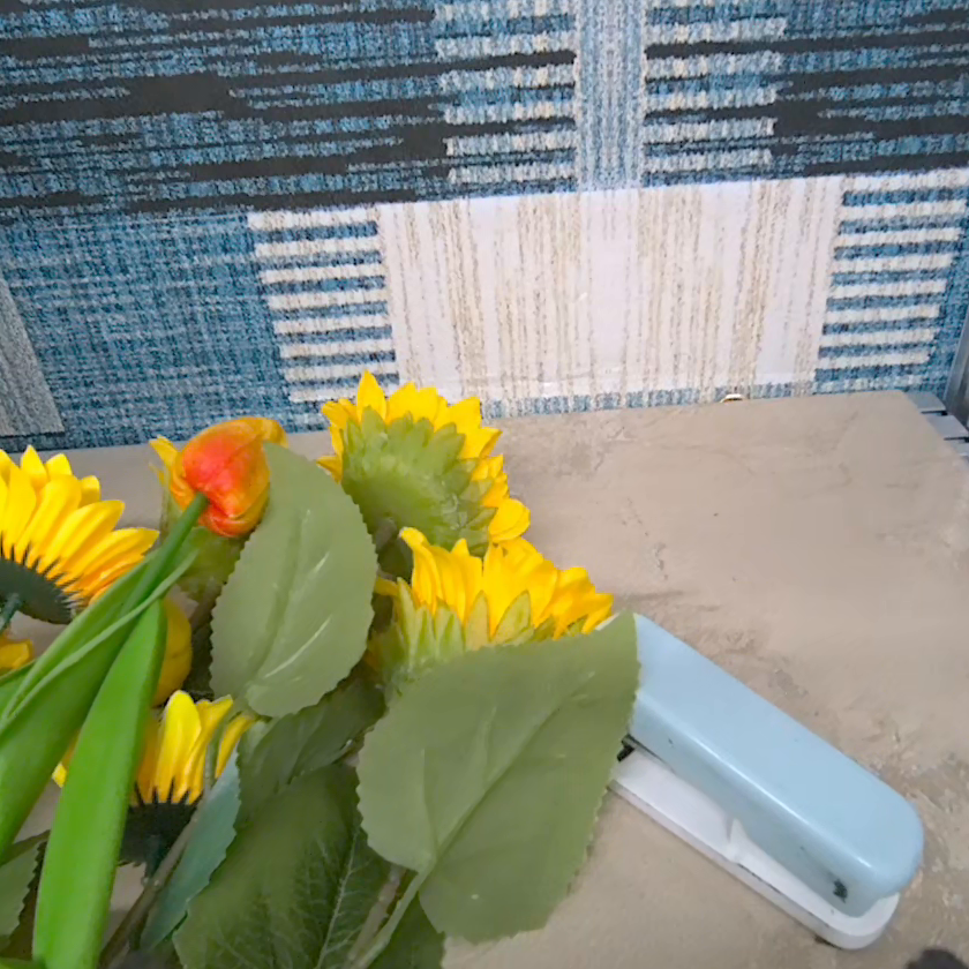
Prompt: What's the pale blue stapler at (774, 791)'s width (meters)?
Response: Roughly 0.047 m

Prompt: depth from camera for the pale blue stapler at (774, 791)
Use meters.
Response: Roughly 0.210 m

